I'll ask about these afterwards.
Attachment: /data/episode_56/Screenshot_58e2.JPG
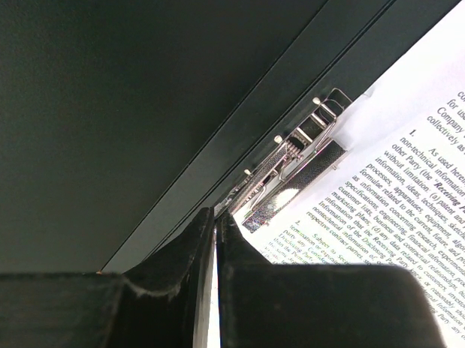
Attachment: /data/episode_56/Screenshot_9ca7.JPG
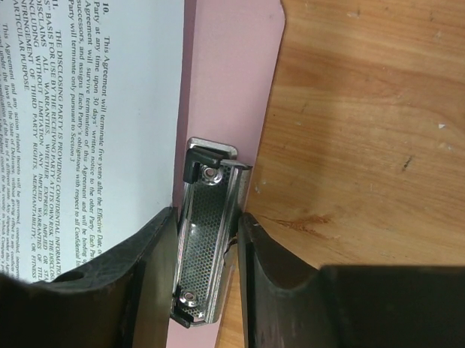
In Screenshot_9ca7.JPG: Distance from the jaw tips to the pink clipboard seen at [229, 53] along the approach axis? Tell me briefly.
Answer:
Around 0.036 meters forward.
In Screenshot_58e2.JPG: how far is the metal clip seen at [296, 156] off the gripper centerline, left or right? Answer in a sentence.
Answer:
It comes to 0.039 meters to the right.
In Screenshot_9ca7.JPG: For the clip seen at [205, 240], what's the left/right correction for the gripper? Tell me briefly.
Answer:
0.005 meters to the left or so.
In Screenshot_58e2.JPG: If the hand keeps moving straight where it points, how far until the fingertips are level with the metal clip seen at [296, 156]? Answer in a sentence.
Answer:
I'd say 0.026 meters.
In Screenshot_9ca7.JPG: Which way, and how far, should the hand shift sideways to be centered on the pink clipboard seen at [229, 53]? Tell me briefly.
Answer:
Maybe 0.006 meters to the right.
